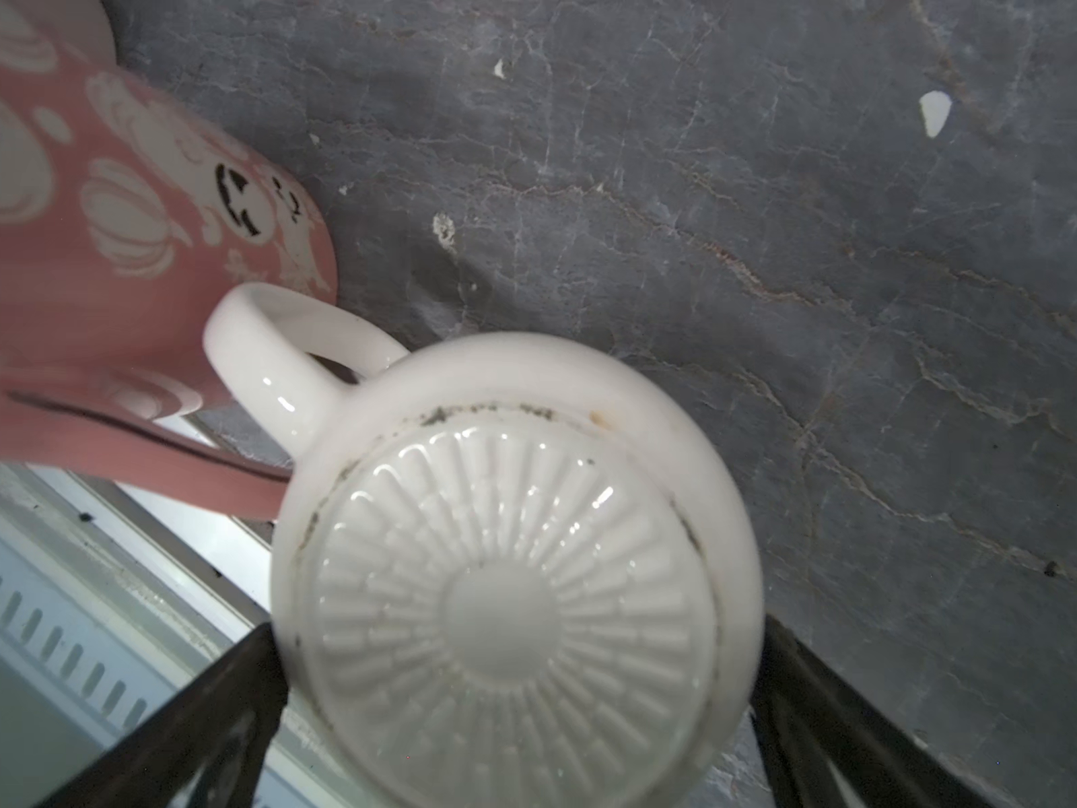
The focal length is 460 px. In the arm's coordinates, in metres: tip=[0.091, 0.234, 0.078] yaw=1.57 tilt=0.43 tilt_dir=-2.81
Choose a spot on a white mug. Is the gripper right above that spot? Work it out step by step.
White mug: at (509, 580)
Going straight down, the gripper lands at: (509, 648)
Offset right in the image ≈ 0.002 m
Offset up in the image ≈ 0.021 m
Image right, in the arm's axes = (cos(yaw), sin(yaw)) = (cos(1.57), sin(1.57)) = (0.001, 1.000)
Image up, in the arm's axes = (-sin(yaw), cos(yaw)) = (-1.000, 0.001)
Move = offset right × image right + offset up × image up = 0.002 × (0.001, 1.000) + 0.021 × (-1.000, 0.001) = (-0.021, 0.002) m
New position = tip + move = (0.091, 0.234) + (-0.021, 0.002) = (0.070, 0.236) m
Length of the move = √((-0.021)² + 0.002²) = 0.021 m
Lined up (within 0.02 m)? 0.021 ≥ 0.02, so no
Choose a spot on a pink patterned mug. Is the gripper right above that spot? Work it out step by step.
Pink patterned mug: at (25, 231)
Going straight down, the gripper lands at: (509, 648)
Offset right in the image ≈ -0.072 m
Offset up in the image ≈ 0.075 m
Image right, in the arm's axes = (cos(yaw), sin(yaw)) = (cos(1.57), sin(1.57)) = (0.001, 1.000)
Image up, in the arm's axes = (-sin(yaw), cos(yaw)) = (-1.000, 0.001)
Move = offset right × image right + offset up × image up = -0.072 × (0.001, 1.000) + 0.075 × (-1.000, 0.001) = (-0.075, -0.072) m
New position = tip + move = (0.091, 0.234) + (-0.075, -0.072) = (0.016, 0.162) m
Length of the move = √((-0.075)² + (-0.072)²) = 0.104 m
Lined up (within 0.02 m)? 0.104 ≥ 0.02, so no
